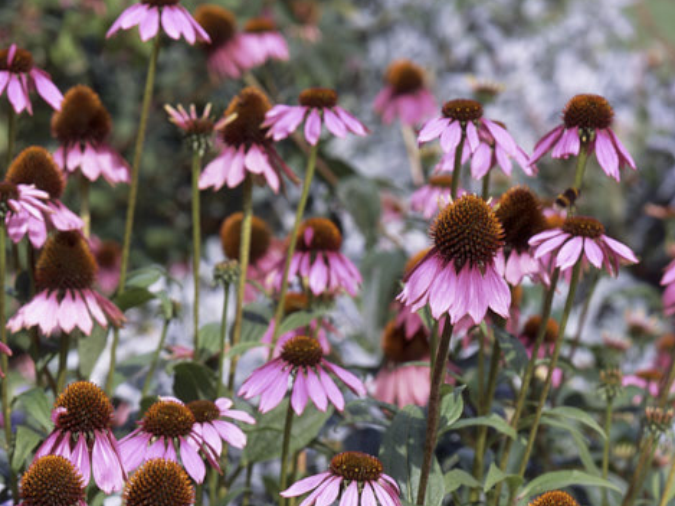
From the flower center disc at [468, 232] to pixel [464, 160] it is 16.5 centimetres.
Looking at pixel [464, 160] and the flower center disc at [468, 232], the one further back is pixel [464, 160].
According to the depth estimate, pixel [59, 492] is 86.9 centimetres from the camera.
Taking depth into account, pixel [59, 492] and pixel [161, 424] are 9.3 centimetres apart.
